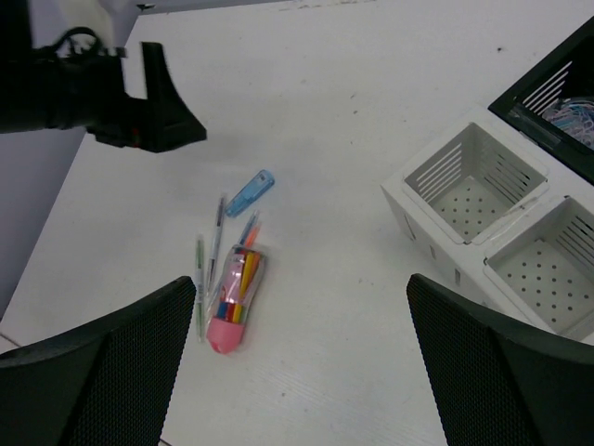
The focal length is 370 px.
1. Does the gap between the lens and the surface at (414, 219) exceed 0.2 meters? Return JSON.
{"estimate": true}
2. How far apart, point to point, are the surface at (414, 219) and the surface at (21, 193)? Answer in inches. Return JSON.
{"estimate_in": 29.8}
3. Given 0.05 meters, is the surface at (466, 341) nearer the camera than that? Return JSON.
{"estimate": false}
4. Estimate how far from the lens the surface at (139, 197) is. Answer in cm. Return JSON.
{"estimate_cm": 61.9}
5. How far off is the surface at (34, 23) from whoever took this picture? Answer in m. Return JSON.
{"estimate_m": 0.671}
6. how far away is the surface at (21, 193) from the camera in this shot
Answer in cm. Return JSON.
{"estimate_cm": 69.9}
